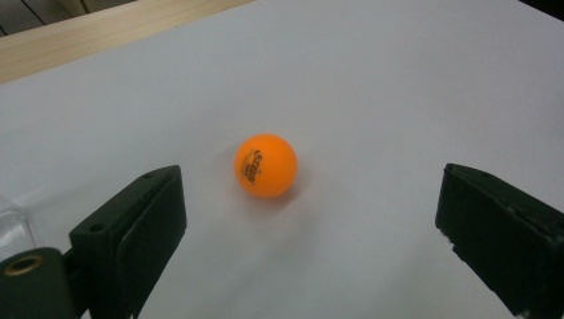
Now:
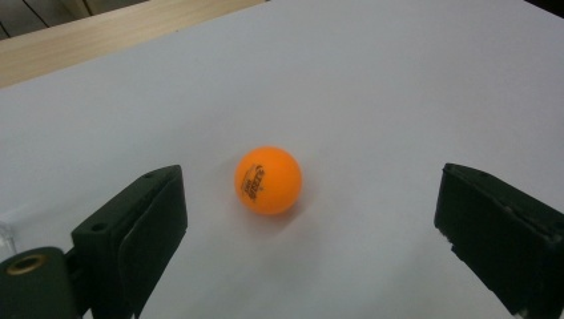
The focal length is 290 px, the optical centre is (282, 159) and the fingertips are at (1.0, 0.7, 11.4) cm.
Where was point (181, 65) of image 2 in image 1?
[181, 60]
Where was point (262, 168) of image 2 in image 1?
[260, 153]
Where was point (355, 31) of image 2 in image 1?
[350, 28]
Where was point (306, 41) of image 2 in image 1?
[302, 38]
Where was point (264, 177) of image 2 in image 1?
[261, 161]
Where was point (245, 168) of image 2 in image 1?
[244, 153]
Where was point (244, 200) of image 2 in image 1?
[243, 183]
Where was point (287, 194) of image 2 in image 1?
[284, 179]
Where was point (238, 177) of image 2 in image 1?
[238, 161]
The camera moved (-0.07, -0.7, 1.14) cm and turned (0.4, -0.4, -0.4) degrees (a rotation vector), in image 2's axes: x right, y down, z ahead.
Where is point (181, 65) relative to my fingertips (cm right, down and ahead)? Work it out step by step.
Same point in image 1: (181, 60)
Lens distortion: small
Corrected for the turn = (181, 60) rotated by (-0.4, 0.4, 0.4) degrees = (184, 62)
Parallax in x = 184 - 181 = 3 px, too small to triangulate
Depth by eye: about 25.0 cm
Right of the camera = (x - centre x) * depth / focal length = (181 - 282) * 25.0 / 290 = -8.7 cm
Down from the camera = (y - centre y) * depth / focal length = (65 - 159) * 25.0 / 290 = -8.1 cm
Offset = (right, down, depth) - fingertips = (-8.7, -8.1, 25.0) - (1.0, 0.7, 11.4) = (-9.7, -8.8, 13.6) cm
Would closing now pinch that exact spot? no
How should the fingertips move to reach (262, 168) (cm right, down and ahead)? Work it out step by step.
Same point in image 1: (260, 153)
Lens distortion: small
Corrected for the turn = (260, 153) rotated by (-0.4, 0.4, 0.4) degrees = (262, 155)
Parallax in y = 155 - 168 = -13 px
Pixels from centre = 155 - 159 = -4 px
Depth = (focal length * move down - pixels from centre * move ahead) / parallax = (290 * (-0.7) - (-4) * 1.14) / (-13) = (-203 - (-4.56)) / (-13) = -198.44 / (-13) = 15.3 cm
Right of the camera = (x - centre x) * depth / focal length = (262 - 282) * 15.3 / 290 = -1.1 cm
Down from the camera = (y - centre y) * depth / focal length = (168 - 159) * 15.3 / 290 = 0.5 cm
Offset = (right, down, depth) - fingertips = (-1.1, 0.5, 15.3) - (1.0, 0.7, 11.4) = (-2.1, -0.2, 3.9) cm
Would closing now pinch that exact spot? no
